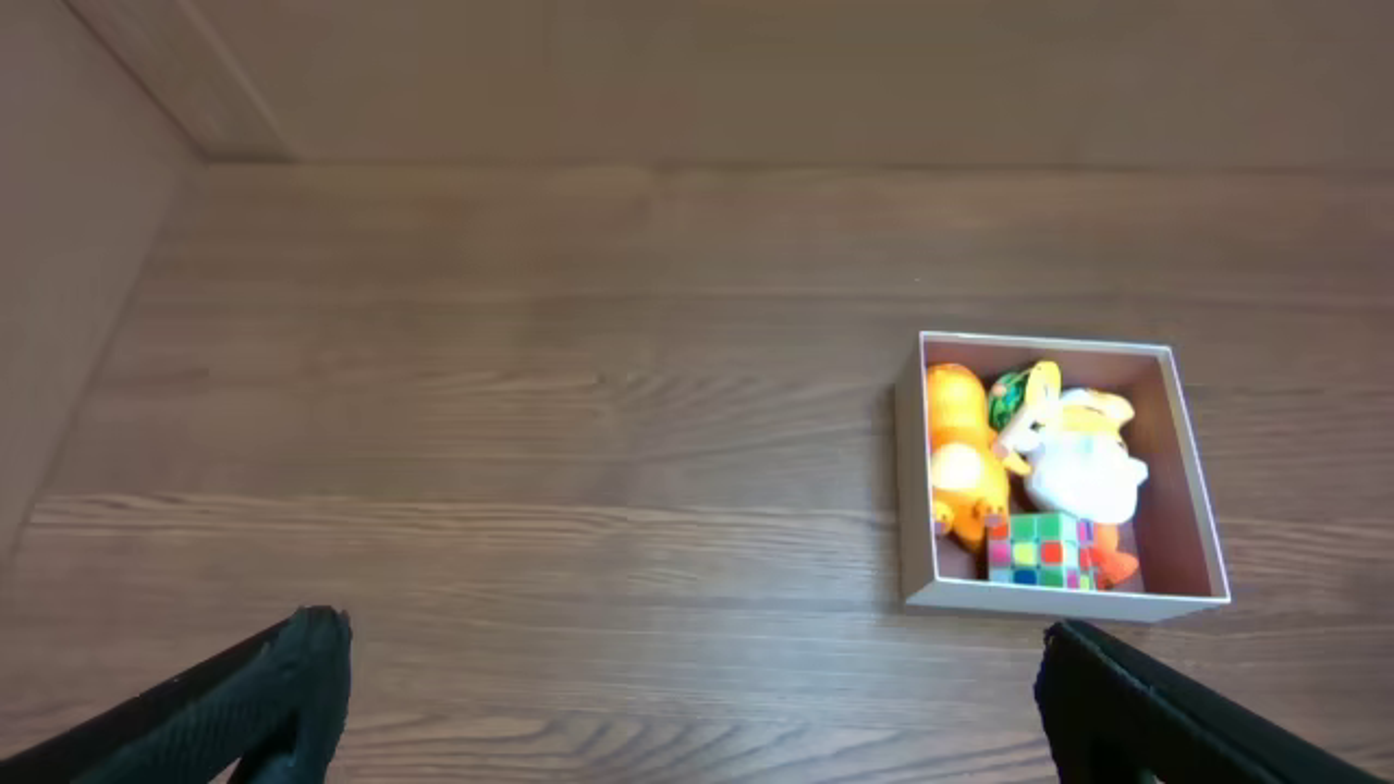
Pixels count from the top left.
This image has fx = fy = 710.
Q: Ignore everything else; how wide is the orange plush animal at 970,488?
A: Roughly 4.6 cm.
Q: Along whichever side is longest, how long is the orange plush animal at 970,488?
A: 14.1 cm or so.
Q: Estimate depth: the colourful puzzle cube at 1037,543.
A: It's about 49.7 cm away.
